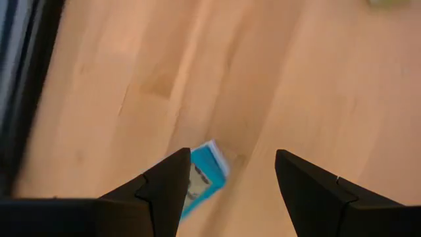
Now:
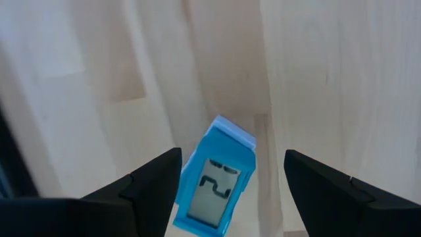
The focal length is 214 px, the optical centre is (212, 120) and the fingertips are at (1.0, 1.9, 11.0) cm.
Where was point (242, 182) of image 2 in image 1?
[209, 192]
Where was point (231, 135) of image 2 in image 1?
[214, 156]
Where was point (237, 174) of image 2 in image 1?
[208, 184]
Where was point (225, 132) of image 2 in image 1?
[212, 152]
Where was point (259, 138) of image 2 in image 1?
[233, 170]
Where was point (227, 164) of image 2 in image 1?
[205, 173]
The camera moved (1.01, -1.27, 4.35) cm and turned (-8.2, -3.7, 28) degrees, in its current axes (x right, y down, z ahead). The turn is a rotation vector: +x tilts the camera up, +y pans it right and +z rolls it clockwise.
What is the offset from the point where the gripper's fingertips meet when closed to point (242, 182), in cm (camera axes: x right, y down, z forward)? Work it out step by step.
In image 1: (209, 192)
Lens distortion: small
With the camera's turn undone = (209, 192) rotated by (8.2, 3.7, -28) degrees = (248, 151)
Disparity in y = 151 − 182 = -31 px
Pixels from centre = 151 − 120 = 31 px
Depth = (focal length × move down − pixels from centre × move ahead) / disparity = (214 × (-1.27) − 31 × 4.35) / (-31) = (-271.78 − 134.85) / (-31) = -406.63 / (-31) = 13.1 cm
Right of the camera = (x − centre x) × depth / focal length = (242 − 212) × 13.1 / 214 = 1.8 cm
Down from the camera = (y − centre y) × depth / focal length = (182 − 120) × 13.1 / 214 = 3.8 cm
From the fingertips = (right, down, depth) − fingertips = (1.8, 3.8, 13.1) − (1.0, 1.9, 11.0) = (0.8, 1.9, 2.1) cm
Between the fingers? no
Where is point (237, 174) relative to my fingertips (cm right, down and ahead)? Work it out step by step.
In image 1: (208, 184)
Lens distortion: small
With the camera's turn undone = (208, 184) rotated by (8.2, 3.7, -28) degrees = (244, 144)
Disparity in y = 144 − 174 = -30 px
Pixels from centre = 144 − 120 = 24 px
Depth = (focal length × move down − pixels from centre × move ahead) / disparity = (214 × (-1.27) − 24 × 4.35) / (-30) = (-271.78 − 104.4) / (-30) = -376.18 / (-30) = 12.5 cm
Right of the camera = (x − centre x) × depth / focal length = (237 − 212) × 12.5 / 214 = 1.5 cm
Down from the camera = (y − centre y) × depth / focal length = (174 − 120) × 12.5 / 214 = 3.2 cm
From the fingertips = (right, down, depth) − fingertips = (1.5, 3.2, 12.5) − (1.0, 1.9, 11.0) = (0.5, 1.3, 1.5) cm
Between the fingers? maybe
